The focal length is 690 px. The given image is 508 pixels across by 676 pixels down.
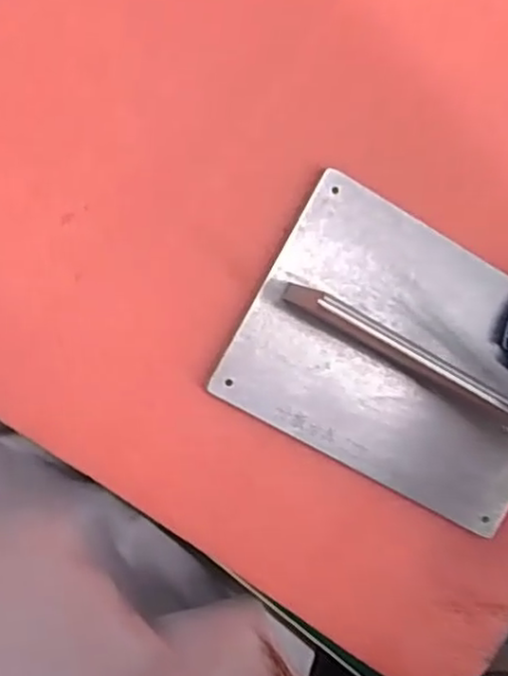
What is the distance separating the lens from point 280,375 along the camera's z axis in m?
0.392

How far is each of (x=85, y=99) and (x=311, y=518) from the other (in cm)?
27.2

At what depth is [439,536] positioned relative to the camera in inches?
17.34

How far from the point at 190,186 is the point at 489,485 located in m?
0.253

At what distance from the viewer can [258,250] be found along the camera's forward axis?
0.392 meters

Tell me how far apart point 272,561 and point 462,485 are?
0.399 ft

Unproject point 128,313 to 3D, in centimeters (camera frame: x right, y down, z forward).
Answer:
(-7.1, -1.4, 37.3)

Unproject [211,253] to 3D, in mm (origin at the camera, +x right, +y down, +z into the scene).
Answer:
(-26, -49, 385)

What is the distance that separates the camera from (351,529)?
43.1 centimetres

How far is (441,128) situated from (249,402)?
0.633ft

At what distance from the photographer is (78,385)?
37.0 centimetres

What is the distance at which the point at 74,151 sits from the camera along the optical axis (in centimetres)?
35.0

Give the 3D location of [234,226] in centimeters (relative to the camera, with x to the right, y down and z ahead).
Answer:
(-1.3, -6.4, 38.7)

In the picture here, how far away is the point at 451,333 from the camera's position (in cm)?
41.6

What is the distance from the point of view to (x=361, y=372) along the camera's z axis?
404mm

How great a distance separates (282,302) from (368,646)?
22.9 cm

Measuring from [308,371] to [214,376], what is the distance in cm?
5.3

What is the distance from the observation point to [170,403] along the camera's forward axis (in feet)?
1.258
